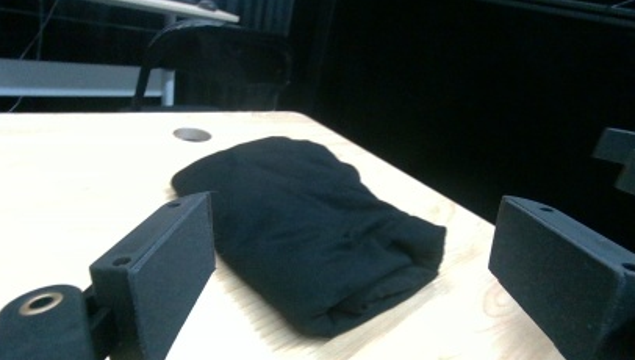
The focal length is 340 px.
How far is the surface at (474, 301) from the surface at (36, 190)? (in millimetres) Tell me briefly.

382 mm or so.

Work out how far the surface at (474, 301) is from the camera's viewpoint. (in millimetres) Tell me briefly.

About 286 mm.

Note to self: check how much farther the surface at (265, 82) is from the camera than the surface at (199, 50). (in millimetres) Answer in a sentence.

Depth difference is 162 mm.

